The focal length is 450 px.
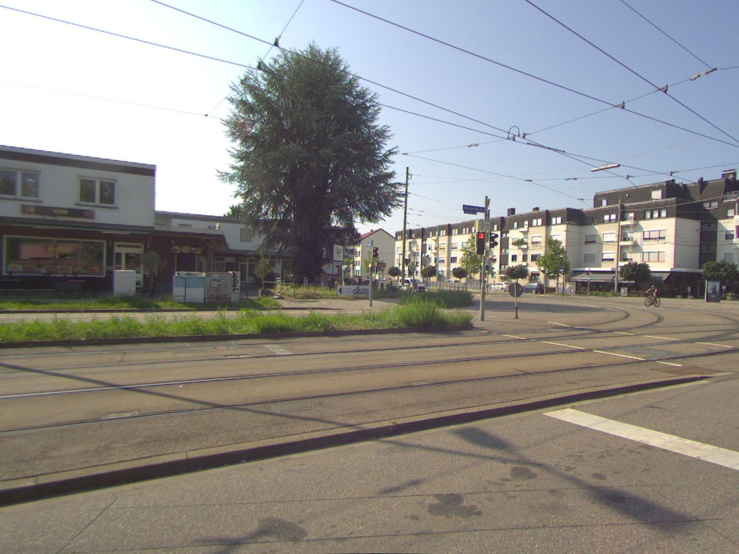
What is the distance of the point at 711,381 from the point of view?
7.04 meters

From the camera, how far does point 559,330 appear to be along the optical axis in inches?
538

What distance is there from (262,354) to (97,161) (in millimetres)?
21058

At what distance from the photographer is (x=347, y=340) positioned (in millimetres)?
10355

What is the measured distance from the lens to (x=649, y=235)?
6091 centimetres

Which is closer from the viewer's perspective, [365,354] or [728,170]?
[365,354]

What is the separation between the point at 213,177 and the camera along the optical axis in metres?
37.3

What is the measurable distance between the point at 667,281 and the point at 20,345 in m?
67.4

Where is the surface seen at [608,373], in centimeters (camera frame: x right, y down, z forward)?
(392, 153, 736)

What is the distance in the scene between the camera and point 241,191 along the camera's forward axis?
115ft

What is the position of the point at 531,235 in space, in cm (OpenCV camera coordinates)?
(2649, -657, 7360)

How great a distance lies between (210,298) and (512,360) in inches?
639

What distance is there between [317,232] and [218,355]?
28954mm

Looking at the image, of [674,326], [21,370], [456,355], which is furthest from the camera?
[674,326]

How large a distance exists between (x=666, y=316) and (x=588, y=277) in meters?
48.5

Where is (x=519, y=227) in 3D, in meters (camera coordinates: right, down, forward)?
(25.11, -7.95, 75.60)

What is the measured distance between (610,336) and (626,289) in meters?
51.9

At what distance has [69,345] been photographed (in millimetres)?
8784

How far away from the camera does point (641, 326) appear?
51.1 feet

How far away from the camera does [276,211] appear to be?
3827 cm

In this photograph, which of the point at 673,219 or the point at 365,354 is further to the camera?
the point at 673,219

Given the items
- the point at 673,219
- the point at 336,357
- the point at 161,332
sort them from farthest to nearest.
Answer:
1. the point at 673,219
2. the point at 161,332
3. the point at 336,357

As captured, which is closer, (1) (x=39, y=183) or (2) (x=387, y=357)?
(2) (x=387, y=357)
